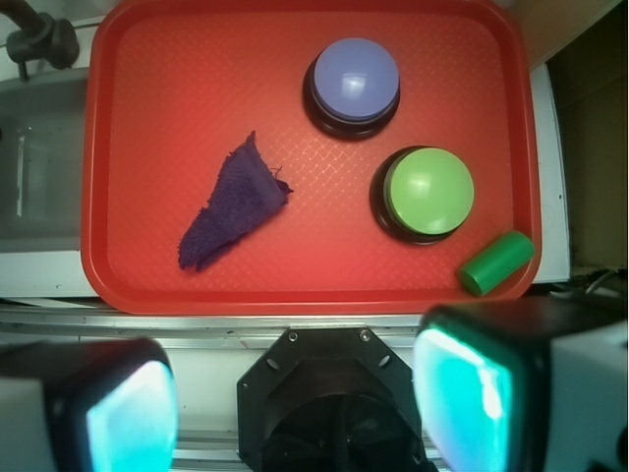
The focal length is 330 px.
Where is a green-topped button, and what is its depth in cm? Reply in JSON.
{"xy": [426, 193], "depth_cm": 26.0}
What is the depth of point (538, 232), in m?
0.285
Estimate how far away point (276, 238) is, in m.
0.291
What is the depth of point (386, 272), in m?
0.292
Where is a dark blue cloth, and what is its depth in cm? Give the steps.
Location: (232, 205)
Endpoints: (177, 260), (268, 169)
Apparent size = √((268 - 177)² + (260 - 169)²) = 129 px
Actual size ≈ 11.3 cm
Distance = focal length × actual size / apparent size = 330 × 11.3 / 129 = 28.9 cm
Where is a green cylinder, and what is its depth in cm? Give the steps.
Location: (497, 262)
Endpoints: (464, 288), (529, 238)
Apparent size = √((529 - 464)² + (288 - 238)²) = 82 px
Actual size ≈ 7.2 cm
Distance = focal length × actual size / apparent size = 330 × 7.2 / 82 = 29.0 cm
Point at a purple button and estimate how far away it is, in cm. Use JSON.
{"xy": [354, 83], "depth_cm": 26.4}
